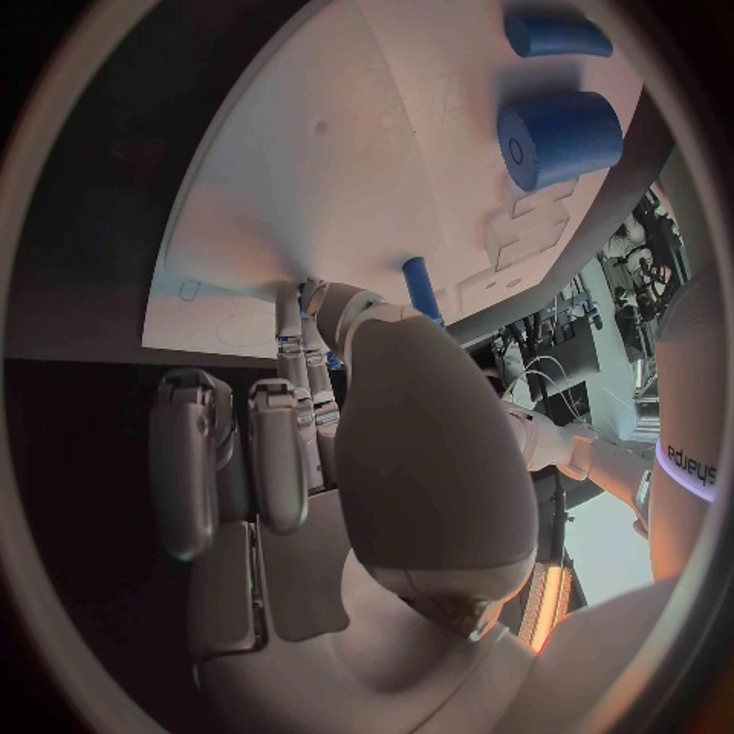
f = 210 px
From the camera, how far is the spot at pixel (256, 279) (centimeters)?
11.9 cm.
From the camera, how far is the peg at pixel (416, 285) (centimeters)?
12.6 cm.
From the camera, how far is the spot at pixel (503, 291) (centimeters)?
25.2 cm.
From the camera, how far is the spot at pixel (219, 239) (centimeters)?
8.2 cm.
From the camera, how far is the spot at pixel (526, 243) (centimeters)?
12.4 cm.
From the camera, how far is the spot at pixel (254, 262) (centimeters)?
10.6 cm.
